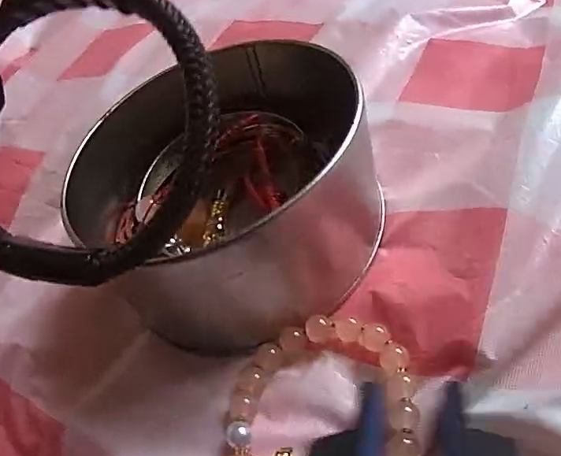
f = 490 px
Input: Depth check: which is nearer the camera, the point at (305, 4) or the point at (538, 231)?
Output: point at (538, 231)
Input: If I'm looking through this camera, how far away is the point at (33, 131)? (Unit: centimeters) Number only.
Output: 25.5
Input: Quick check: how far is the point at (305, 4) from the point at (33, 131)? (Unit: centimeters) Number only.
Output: 17.2
